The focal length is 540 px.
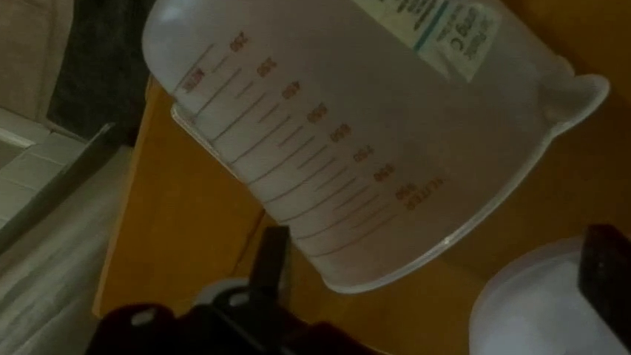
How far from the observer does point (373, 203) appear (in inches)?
7.11

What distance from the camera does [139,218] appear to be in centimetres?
36.5

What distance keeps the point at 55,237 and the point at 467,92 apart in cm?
102.7

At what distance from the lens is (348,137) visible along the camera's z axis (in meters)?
0.172

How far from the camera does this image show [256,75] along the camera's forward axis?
171 millimetres

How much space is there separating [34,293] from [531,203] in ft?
2.816

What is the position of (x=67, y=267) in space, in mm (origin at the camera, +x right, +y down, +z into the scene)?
(-437, 159, 978)

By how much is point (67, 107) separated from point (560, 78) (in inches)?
55.48

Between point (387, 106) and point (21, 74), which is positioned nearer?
point (387, 106)

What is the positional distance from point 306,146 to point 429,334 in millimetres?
259

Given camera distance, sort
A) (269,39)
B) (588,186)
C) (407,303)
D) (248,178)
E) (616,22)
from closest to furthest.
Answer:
1. (269,39)
2. (248,178)
3. (616,22)
4. (588,186)
5. (407,303)

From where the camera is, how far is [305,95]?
6.69 inches

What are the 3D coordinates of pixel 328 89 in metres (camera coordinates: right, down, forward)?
(0.004, -0.027, 0.169)

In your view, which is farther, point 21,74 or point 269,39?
point 21,74

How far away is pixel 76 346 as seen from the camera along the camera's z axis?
0.887m

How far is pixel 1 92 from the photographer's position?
55.03 inches

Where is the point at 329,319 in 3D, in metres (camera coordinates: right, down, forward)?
(0.010, 0.103, 0.392)

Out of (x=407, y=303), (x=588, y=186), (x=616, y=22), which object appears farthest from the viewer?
(x=407, y=303)

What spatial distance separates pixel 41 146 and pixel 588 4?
1.328 m

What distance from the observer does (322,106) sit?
0.170m

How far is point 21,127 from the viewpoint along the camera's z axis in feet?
4.452

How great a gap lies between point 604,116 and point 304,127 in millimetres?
191
